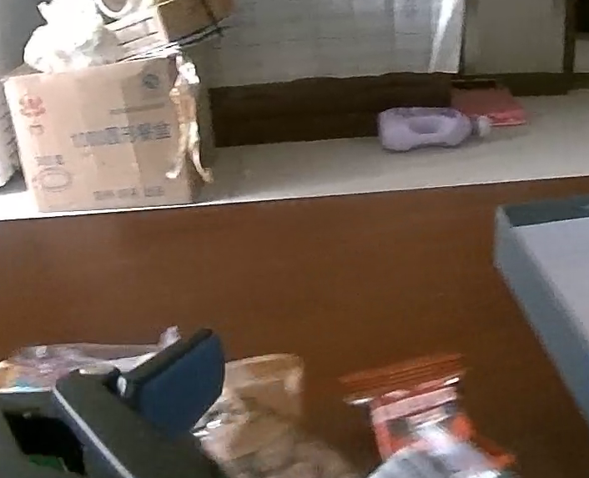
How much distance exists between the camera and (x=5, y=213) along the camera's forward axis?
5.315 feet

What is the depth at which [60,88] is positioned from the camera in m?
1.429

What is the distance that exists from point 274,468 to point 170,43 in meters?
1.288

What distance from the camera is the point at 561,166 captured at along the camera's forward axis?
154.3cm

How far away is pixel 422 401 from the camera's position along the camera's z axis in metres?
0.256

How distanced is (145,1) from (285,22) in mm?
461

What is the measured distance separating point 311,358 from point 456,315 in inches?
3.43

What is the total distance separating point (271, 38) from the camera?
1715 millimetres

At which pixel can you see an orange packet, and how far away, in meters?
[424, 412], 0.251 meters

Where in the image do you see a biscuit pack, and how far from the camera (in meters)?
(269,425), 0.241 meters

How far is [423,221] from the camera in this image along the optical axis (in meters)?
0.447

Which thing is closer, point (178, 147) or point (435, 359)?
point (435, 359)

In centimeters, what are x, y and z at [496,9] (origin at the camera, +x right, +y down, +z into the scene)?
(70.6, -81.8, 202.1)

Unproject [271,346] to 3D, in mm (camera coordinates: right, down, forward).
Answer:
(-14, 59, 341)

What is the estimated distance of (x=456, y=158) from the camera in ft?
5.405

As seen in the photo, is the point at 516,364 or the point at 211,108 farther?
the point at 211,108

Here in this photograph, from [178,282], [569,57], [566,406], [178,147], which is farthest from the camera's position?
[569,57]

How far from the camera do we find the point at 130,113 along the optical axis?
1448 mm

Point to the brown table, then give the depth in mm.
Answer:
(57, 274), 428 mm

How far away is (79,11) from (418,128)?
0.979 meters
